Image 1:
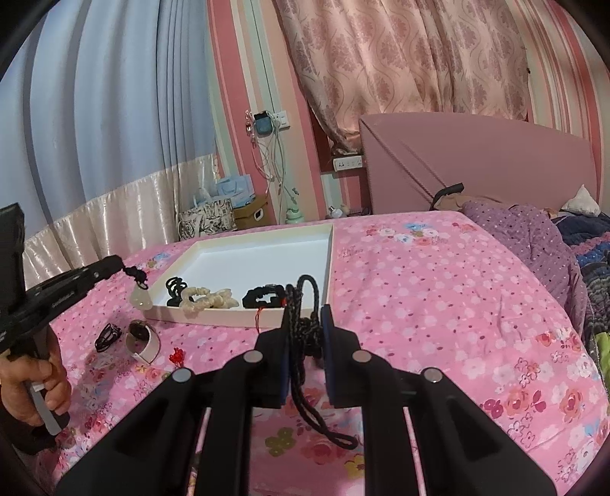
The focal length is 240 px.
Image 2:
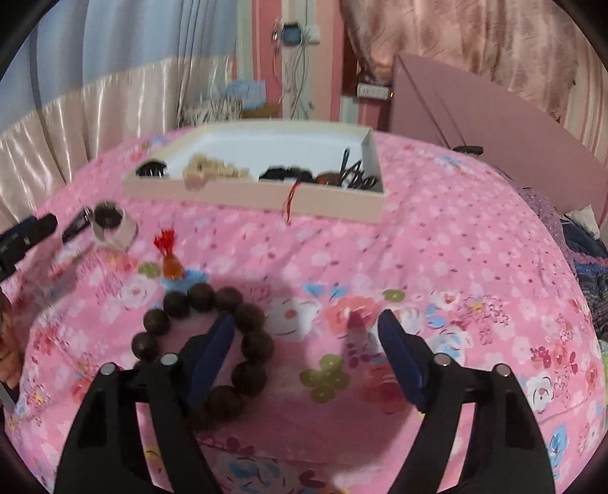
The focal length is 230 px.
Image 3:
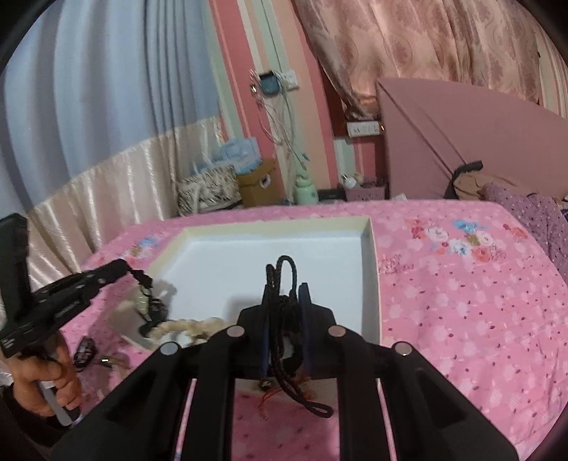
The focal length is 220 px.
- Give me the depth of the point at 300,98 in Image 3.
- 84.9 centimetres.
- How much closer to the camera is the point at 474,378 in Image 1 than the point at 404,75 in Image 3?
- 50.3 centimetres.
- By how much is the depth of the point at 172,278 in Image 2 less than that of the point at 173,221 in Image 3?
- 33.8 centimetres.
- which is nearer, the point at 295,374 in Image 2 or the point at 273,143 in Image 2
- The point at 295,374 in Image 2.
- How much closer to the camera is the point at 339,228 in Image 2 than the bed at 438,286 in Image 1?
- 6.6 centimetres.
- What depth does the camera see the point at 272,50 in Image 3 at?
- 73.6 centimetres.
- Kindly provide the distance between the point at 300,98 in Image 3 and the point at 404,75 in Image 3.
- 49.2 centimetres.
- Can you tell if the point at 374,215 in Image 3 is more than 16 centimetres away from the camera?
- Yes.
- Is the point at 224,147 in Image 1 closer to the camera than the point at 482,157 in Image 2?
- No.
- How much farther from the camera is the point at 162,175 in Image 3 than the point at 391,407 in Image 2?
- 52.4 centimetres.
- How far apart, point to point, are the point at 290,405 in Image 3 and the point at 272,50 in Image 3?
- 113.8 centimetres.
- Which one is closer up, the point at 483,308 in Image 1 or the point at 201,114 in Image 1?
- The point at 483,308 in Image 1.
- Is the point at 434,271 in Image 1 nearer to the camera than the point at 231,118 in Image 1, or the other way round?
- The point at 434,271 in Image 1.
